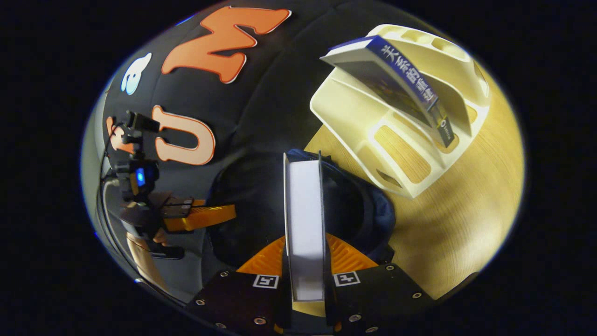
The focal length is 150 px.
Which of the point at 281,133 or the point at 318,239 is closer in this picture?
the point at 318,239

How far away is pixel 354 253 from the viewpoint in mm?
95

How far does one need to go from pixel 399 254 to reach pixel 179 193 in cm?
87.2

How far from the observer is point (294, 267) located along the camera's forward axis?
0.352 ft

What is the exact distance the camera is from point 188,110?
1.157 ft

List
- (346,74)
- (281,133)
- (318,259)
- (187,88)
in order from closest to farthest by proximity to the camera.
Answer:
(318,259) < (346,74) < (187,88) < (281,133)

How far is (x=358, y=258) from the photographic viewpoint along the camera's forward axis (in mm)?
86

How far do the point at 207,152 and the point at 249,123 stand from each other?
0.211 metres

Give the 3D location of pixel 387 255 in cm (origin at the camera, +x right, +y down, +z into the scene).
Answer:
(19.7, 20.9, 23.8)

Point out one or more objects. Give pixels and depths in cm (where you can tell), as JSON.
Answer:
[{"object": "bookshelf", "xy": [396, 158], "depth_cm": 27.4}, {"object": "blue book", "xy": [404, 74]}]

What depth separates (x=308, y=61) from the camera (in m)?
0.337

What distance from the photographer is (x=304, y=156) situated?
16.00 inches

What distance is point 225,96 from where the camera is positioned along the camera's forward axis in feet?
1.199

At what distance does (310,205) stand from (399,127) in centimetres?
30.0

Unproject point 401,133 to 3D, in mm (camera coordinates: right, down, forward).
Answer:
(229, -97, 266)

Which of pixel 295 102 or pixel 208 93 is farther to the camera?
pixel 295 102

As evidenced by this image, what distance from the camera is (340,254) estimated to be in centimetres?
9.6

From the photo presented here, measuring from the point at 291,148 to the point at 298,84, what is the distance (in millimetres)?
300
